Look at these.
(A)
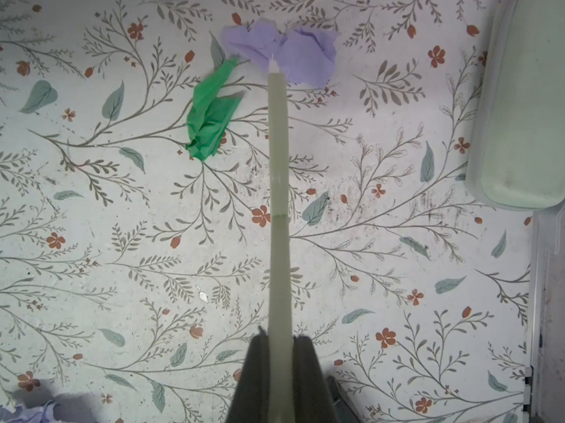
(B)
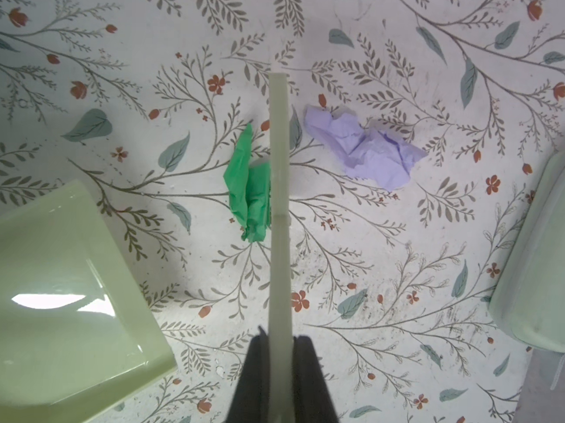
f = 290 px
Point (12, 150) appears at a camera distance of 205 mm.
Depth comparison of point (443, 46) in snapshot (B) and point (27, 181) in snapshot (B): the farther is point (443, 46) in snapshot (B).
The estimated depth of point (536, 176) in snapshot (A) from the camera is 230 mm.
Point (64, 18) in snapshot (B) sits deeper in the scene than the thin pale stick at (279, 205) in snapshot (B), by 83 mm.
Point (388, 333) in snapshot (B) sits 283 mm from the camera.
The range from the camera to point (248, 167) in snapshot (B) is 229 mm.
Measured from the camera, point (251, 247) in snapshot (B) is 246 mm away.
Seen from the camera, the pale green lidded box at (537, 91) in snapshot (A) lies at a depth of 221 mm.
